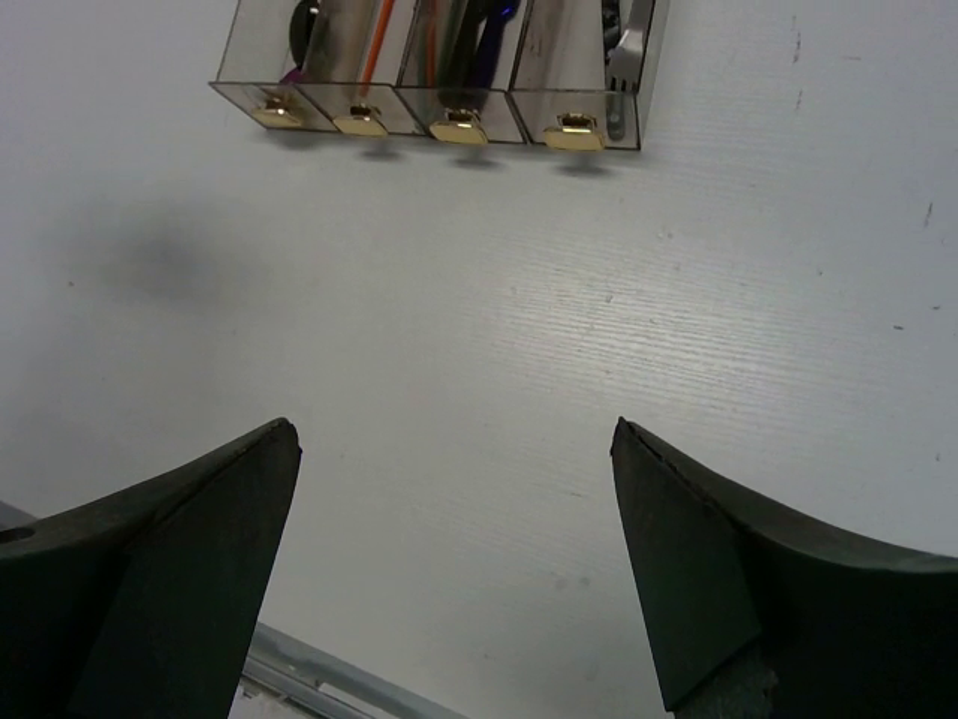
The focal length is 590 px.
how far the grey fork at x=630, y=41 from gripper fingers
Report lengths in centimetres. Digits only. 36.0
